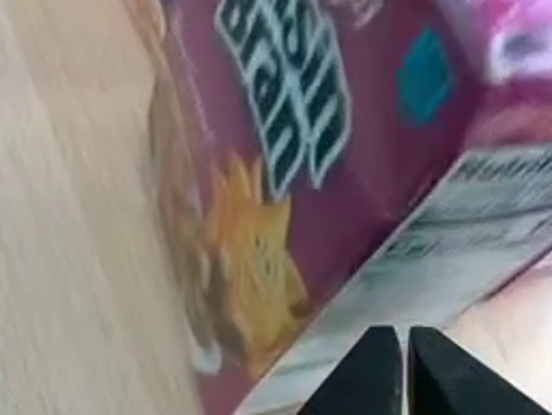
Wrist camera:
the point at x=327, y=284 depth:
9.8 cm.
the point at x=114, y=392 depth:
15.3 cm.
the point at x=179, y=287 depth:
16.9 cm.
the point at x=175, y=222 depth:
15.8 cm.
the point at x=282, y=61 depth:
9.9 cm.
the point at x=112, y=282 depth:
16.7 cm.
